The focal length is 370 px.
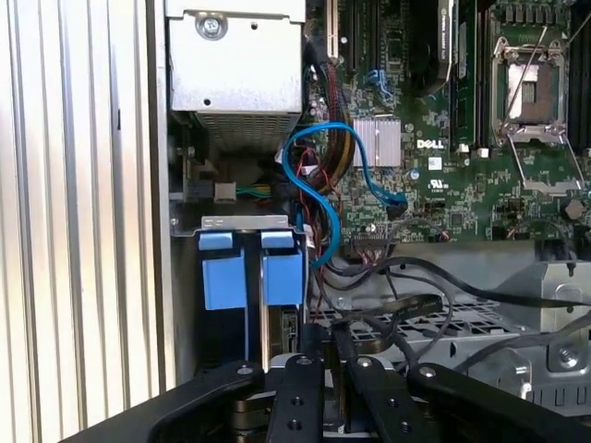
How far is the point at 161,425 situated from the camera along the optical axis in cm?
8.1

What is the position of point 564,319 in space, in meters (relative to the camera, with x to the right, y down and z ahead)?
(0.203, 0.070, 0.272)

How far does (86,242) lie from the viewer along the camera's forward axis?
0.323m

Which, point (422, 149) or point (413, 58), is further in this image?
point (422, 149)

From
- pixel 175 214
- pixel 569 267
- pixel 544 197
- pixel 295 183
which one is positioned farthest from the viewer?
pixel 544 197

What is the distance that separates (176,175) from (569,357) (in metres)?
0.315

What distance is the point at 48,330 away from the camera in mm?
322

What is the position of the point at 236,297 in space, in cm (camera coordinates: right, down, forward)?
(-3.0, 3.7, 18.9)

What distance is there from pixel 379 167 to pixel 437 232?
8.3cm

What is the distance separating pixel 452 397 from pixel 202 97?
156 mm

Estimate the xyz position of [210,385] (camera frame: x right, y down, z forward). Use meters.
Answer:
(-0.023, 0.042, 0.097)

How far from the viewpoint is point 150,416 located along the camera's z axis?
83 millimetres

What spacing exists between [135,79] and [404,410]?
340 millimetres

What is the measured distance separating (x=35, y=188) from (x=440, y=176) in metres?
0.362

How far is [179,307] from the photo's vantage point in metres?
0.198

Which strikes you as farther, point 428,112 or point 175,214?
point 428,112

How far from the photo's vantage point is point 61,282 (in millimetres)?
322

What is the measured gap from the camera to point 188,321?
0.761 feet

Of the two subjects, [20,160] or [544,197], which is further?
[544,197]

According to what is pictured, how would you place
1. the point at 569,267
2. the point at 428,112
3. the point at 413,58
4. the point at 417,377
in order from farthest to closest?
the point at 428,112
the point at 413,58
the point at 569,267
the point at 417,377

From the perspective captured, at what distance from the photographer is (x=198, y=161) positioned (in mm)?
209

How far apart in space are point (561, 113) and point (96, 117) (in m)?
0.435

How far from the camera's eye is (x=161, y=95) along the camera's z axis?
16.8 cm
